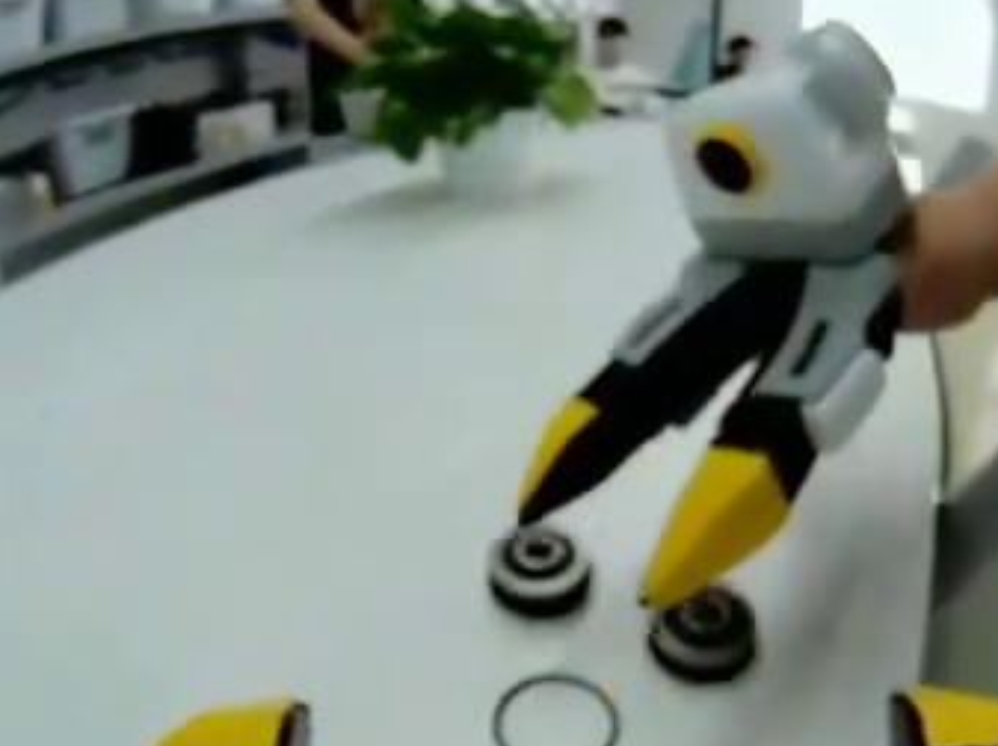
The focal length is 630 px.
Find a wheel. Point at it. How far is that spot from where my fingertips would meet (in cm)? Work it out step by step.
Where the fingertips would meet: at (604, 708), depth ≈ 11.6 cm
Wheel: at (537, 566), depth ≈ 24.8 cm
Forward = object depth - fingertip depth = 24.8 - 11.6 = 13.2 cm
Right of the fingertips ≈ -2.3 cm
Down from the fingertips ≈ 0.3 cm
Total distance = √(forward² + right² + down²) = √(13.2² + (-2.3)² + 0.3²) = 13.4 cm
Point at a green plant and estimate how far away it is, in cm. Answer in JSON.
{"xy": [451, 72], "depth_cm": 70.0}
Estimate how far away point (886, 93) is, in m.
0.170
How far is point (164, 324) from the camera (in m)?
0.506
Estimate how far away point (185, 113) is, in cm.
174.5
